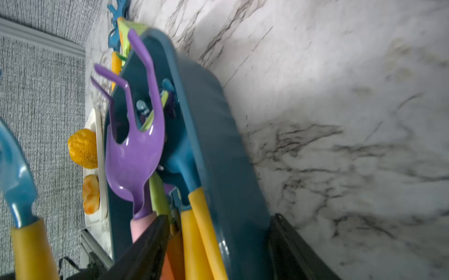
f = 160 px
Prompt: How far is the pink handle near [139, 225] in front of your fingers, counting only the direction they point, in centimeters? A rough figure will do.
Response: It's 1 cm.

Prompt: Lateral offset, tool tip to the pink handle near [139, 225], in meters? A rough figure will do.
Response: Close to 0.06 m to the left.

